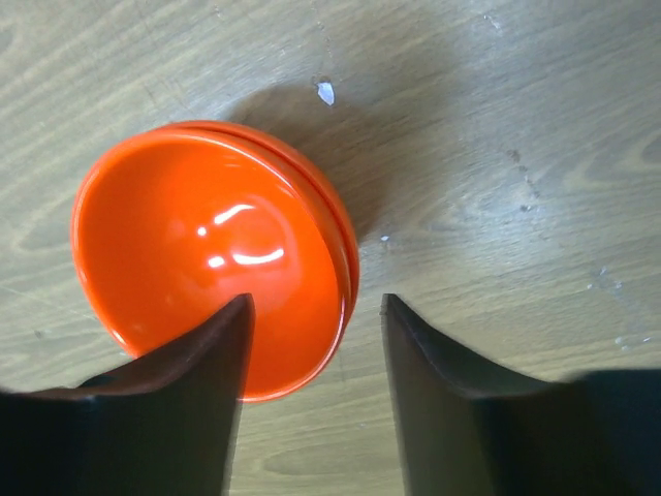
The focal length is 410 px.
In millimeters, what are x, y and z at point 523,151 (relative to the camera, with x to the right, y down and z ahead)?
(82, -43, 174)

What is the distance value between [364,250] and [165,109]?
0.395 ft

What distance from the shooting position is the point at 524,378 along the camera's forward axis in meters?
0.074

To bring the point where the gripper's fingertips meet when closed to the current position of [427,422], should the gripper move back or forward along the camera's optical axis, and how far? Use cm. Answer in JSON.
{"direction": "back", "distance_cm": 6.9}

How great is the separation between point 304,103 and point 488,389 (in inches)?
6.05

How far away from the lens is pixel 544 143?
0.171 meters

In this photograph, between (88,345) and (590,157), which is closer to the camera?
(590,157)

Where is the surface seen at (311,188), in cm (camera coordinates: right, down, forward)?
(-0.8, -2.1, 14.1)

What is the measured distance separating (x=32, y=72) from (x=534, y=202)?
0.254 metres

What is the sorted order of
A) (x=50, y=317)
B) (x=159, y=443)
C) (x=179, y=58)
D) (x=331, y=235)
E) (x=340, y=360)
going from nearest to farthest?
(x=159, y=443) → (x=331, y=235) → (x=179, y=58) → (x=340, y=360) → (x=50, y=317)

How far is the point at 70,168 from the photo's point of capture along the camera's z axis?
22.3 centimetres

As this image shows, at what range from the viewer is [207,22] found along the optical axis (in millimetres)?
177

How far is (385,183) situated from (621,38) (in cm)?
10.5

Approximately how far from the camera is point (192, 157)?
161 mm

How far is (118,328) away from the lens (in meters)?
0.171

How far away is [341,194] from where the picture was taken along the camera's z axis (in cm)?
19.8

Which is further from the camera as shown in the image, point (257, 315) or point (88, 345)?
point (88, 345)

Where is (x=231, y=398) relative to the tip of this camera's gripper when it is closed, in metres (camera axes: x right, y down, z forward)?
(-0.023, 0.023, -0.032)

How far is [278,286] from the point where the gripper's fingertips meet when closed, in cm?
5.3

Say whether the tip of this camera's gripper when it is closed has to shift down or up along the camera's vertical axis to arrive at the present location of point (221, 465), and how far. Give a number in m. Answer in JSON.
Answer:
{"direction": "down", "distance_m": 0.037}

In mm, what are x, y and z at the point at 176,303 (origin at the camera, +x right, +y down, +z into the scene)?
(-74, 25, 191)

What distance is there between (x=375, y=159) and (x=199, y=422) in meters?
0.136

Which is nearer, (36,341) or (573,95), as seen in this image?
(573,95)

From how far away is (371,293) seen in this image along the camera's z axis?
0.218m

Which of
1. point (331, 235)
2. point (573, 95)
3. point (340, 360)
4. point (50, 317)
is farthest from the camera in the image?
point (50, 317)

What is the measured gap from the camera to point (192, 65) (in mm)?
186

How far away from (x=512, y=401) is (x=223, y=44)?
0.614 ft
